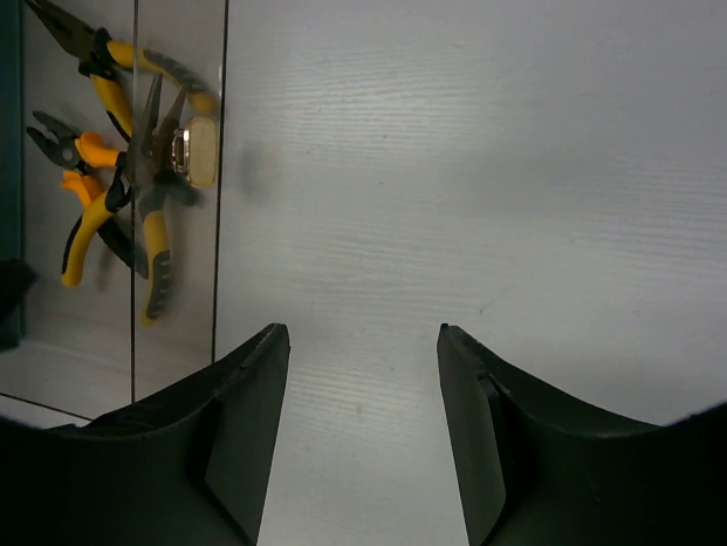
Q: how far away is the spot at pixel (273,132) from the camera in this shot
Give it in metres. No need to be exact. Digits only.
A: 0.28
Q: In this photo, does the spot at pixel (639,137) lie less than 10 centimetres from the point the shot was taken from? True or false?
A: false
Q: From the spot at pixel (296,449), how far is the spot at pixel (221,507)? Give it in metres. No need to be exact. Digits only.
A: 0.23
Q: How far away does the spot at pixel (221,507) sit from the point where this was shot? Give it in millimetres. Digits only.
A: 83
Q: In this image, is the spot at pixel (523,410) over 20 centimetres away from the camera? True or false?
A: false
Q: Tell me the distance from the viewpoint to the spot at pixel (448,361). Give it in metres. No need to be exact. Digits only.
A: 0.13
